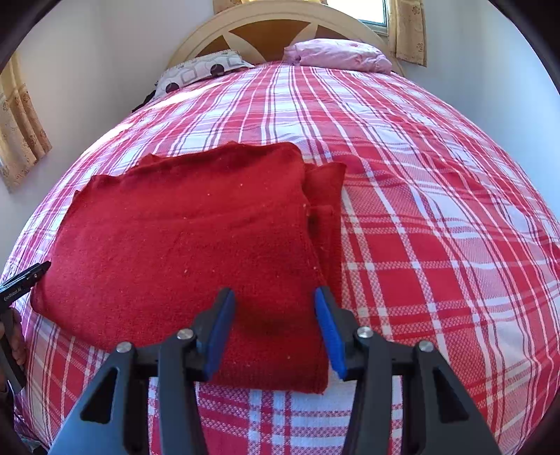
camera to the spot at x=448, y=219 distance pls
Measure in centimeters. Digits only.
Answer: 16.7
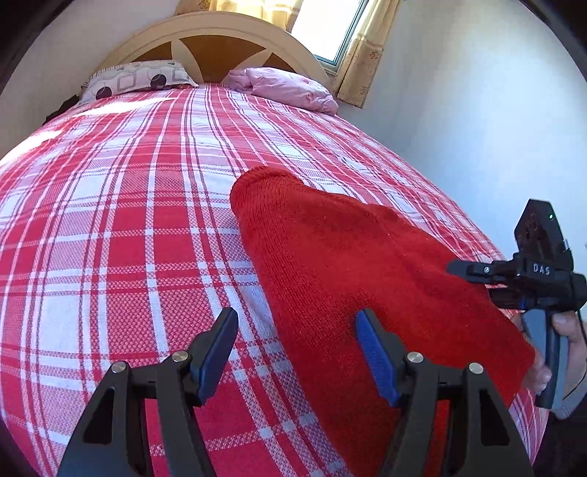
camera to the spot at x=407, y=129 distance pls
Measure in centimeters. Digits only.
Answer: 132.6
